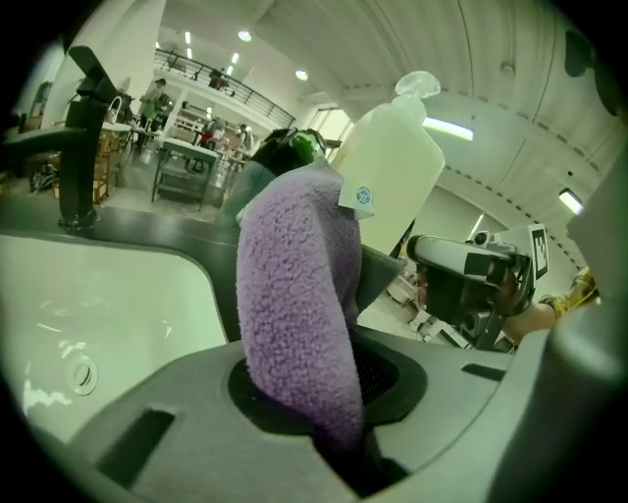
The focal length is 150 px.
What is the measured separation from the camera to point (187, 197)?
1692 mm

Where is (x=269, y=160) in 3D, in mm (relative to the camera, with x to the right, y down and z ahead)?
(-370, -677, 973)

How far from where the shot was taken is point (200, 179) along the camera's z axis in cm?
165.9

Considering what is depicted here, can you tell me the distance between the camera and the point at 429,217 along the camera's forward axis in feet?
10.267

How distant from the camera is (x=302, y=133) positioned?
0.894m

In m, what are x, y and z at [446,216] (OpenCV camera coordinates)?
(3.059, -0.841, 2.865)

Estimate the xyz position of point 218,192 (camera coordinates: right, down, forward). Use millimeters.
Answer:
(-1581, -937, 1979)

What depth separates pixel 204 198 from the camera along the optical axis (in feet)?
6.100

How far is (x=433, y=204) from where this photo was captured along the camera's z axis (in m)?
3.071

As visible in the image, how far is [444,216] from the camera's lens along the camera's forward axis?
9.539 ft

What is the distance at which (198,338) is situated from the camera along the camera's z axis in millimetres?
116

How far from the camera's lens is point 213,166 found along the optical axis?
62.56 inches
